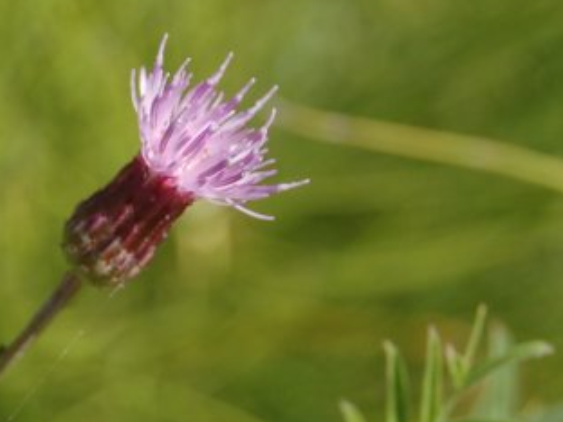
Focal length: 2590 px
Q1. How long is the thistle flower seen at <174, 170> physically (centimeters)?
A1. 2.2

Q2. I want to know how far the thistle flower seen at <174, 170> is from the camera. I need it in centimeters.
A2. 22.3

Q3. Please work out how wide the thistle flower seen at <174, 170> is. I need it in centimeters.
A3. 1.5

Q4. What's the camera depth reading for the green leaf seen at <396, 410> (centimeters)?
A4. 23.5

